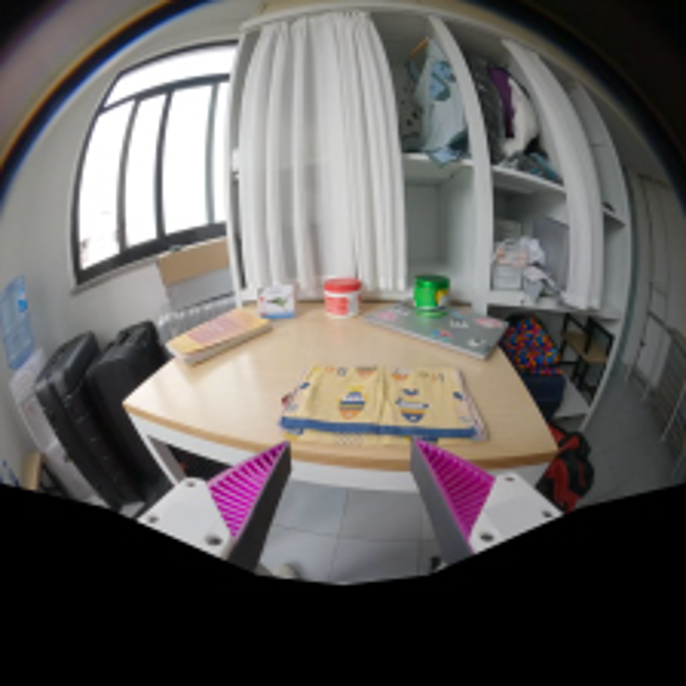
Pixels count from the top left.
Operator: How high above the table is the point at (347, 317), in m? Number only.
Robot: 0.000
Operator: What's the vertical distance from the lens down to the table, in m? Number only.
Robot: 0.242
